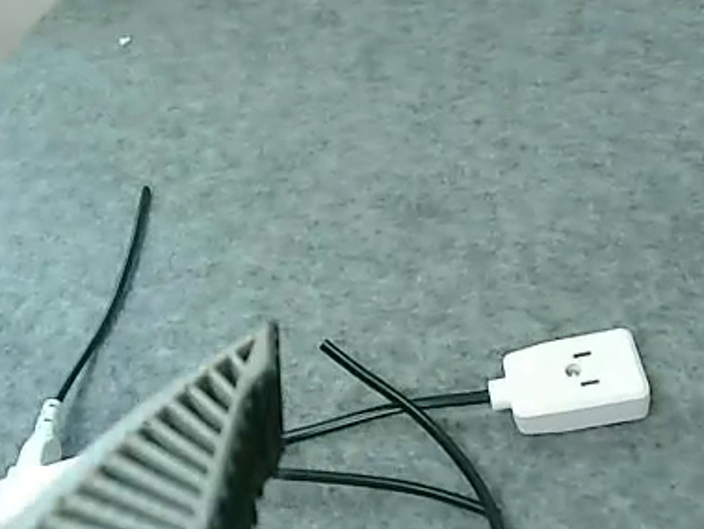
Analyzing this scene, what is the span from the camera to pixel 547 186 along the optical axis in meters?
0.399

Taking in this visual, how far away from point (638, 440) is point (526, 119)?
181mm

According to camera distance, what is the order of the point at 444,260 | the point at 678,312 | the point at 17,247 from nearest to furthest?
the point at 678,312, the point at 444,260, the point at 17,247

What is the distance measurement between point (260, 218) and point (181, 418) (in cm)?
31.5

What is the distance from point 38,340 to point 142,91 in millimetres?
171

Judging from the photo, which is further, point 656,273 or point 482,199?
point 482,199

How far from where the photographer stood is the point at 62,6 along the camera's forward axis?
559mm

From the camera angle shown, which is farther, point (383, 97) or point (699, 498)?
point (383, 97)

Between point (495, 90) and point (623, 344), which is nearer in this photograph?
point (623, 344)

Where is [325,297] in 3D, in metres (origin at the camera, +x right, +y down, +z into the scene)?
(-0.012, 0.015, 0.377)

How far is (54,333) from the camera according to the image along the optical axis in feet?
1.272

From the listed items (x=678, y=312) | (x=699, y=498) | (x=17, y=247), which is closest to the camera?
(x=699, y=498)

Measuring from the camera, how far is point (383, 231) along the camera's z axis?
0.396 meters

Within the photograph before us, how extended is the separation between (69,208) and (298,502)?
20.6cm

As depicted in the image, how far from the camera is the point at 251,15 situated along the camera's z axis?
521 mm

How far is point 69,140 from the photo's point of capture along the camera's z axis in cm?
47.1

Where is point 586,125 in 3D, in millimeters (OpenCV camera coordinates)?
(119, -71, 420)

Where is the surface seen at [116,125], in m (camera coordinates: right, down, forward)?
(-0.133, -0.079, 0.473)

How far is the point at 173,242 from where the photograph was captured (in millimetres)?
412

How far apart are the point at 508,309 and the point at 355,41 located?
8.23 inches

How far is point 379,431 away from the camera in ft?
1.095

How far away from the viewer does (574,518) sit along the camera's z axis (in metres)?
0.302

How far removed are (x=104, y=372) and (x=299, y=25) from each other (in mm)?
248
